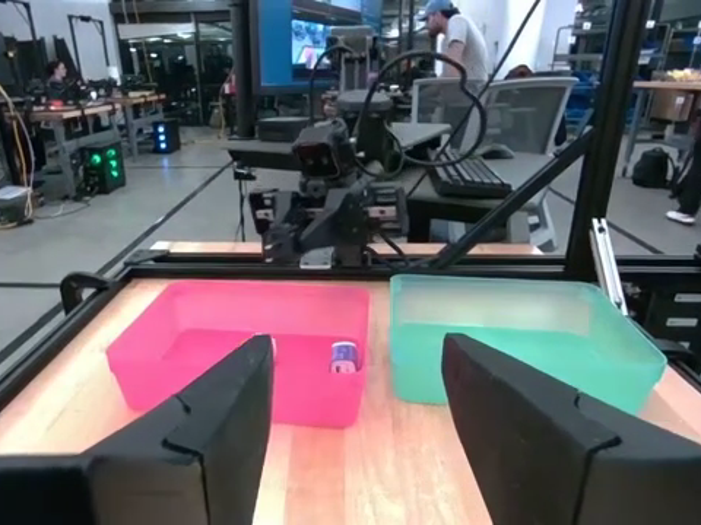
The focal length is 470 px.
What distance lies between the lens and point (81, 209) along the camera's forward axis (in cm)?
406.7

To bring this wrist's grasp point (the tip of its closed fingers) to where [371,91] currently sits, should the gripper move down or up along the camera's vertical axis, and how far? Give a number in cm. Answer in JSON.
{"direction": "up", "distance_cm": 20.6}

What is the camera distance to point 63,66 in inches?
172.81

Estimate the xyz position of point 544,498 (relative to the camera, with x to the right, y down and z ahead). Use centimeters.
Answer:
(2.8, 3.5, 7.1)

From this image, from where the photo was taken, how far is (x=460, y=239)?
772 millimetres

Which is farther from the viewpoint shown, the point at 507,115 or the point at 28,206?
the point at 28,206

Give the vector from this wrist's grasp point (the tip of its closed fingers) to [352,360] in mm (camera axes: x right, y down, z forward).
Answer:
(0, 84, 393)

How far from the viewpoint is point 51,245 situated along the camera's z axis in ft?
10.501

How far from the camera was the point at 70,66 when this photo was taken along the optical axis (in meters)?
4.451

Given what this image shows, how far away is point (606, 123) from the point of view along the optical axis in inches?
26.80

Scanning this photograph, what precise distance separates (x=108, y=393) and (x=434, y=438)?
33.8cm

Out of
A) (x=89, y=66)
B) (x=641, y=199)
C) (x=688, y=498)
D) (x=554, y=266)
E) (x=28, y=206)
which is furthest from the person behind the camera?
(x=89, y=66)

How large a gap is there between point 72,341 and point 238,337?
21.2cm

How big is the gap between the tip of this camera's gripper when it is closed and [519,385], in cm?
4.0

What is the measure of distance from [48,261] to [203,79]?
11.216 ft

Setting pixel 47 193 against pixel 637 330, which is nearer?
pixel 637 330

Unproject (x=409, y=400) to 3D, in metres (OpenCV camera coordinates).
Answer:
(0.059, 0.140, 0.486)

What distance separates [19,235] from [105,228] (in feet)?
2.037

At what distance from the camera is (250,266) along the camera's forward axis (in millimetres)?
771

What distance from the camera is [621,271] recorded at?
0.775 m

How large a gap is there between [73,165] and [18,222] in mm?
920

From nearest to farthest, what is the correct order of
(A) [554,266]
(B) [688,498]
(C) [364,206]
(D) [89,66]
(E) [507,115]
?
(B) [688,498] < (C) [364,206] < (A) [554,266] < (E) [507,115] < (D) [89,66]

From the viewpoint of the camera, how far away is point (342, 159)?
49.5cm

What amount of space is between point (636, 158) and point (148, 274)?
5318 mm

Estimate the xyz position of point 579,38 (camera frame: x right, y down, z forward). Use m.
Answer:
(2.401, -2.370, 5.197)

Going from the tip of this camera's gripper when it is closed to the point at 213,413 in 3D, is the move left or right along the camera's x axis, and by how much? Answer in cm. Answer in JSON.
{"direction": "left", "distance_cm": 2.1}

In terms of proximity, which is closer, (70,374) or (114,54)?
(70,374)
